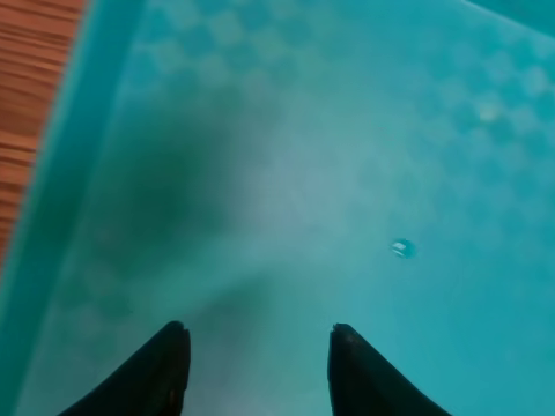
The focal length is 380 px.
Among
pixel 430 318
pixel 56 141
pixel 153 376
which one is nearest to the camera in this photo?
pixel 153 376

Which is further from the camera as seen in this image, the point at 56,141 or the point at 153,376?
the point at 56,141

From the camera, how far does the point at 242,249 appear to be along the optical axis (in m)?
0.15

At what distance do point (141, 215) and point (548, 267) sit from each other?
7.08 inches

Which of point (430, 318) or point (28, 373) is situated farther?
point (430, 318)

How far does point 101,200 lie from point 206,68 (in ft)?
0.21

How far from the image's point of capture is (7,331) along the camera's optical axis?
0.13m

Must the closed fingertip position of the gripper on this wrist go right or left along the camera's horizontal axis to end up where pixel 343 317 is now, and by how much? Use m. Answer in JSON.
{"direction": "right", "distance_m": 0.033}

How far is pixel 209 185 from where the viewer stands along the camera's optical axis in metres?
0.15

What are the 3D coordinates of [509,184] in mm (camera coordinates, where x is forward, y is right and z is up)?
(170, 103, 11)

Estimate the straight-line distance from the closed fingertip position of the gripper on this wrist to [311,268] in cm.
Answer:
6.4

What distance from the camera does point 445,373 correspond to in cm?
16.7

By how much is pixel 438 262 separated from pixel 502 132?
6.4 centimetres

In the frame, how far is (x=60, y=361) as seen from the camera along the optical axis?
139mm

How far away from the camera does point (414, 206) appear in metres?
0.16

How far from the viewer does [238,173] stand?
15.0 cm

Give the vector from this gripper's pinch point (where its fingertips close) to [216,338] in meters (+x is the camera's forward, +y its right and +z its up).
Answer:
(0.054, -0.019, -0.018)

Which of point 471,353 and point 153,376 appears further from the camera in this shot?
point 471,353

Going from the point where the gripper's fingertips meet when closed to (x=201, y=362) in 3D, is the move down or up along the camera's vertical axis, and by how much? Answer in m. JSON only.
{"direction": "down", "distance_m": 0.028}

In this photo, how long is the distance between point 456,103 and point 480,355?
4.39 inches

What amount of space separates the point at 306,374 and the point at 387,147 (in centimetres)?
10.1

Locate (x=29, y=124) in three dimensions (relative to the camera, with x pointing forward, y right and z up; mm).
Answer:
(137, -94, 32)

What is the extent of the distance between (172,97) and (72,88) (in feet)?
0.12

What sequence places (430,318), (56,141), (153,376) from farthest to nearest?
(430,318) → (56,141) → (153,376)

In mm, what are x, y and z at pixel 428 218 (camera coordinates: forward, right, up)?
(164, 65, -5)

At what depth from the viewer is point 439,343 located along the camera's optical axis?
0.17m

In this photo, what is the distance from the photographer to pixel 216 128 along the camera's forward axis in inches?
5.81
